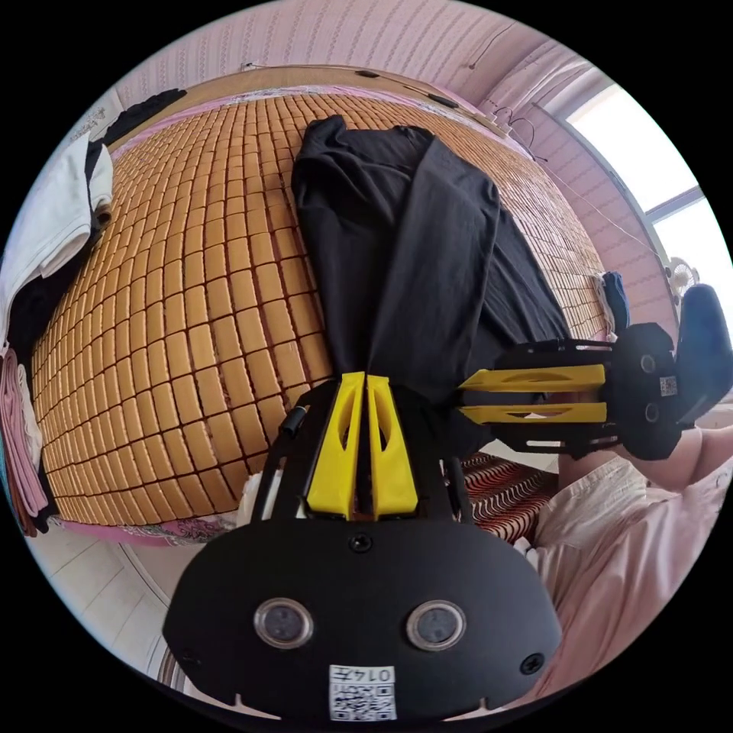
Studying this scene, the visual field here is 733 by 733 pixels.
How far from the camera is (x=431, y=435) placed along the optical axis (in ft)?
0.273

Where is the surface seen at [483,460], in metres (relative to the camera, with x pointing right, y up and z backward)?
(0.255, -0.192, -0.421)

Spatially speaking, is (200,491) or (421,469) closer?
(421,469)

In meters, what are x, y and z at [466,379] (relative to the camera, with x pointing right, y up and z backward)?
(0.093, -0.005, -0.194)

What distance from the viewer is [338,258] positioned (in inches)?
6.67

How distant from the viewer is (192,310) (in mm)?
138

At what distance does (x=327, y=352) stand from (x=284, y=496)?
0.123m

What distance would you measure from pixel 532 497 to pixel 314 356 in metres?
0.378

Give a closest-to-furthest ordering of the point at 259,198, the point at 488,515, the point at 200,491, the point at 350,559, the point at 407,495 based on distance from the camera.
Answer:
the point at 350,559, the point at 407,495, the point at 200,491, the point at 259,198, the point at 488,515

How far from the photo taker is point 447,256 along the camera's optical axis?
20.4 cm

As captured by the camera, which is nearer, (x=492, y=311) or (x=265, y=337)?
(x=265, y=337)

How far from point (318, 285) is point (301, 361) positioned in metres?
0.065

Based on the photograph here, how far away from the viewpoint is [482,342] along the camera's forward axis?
20.6 centimetres

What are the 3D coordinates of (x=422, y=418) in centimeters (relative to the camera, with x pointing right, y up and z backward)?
(2.3, -1.9, -9.2)

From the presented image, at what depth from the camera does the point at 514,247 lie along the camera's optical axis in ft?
0.800

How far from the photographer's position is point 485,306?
211mm

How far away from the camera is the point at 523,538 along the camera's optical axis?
204mm

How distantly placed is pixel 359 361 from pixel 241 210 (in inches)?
7.83

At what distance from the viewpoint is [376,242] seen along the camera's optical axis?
181 mm

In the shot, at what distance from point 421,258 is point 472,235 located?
94 millimetres

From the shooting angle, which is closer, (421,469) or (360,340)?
(421,469)

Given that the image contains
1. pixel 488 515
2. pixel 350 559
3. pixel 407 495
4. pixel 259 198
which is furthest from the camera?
pixel 488 515

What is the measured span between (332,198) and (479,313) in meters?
0.194
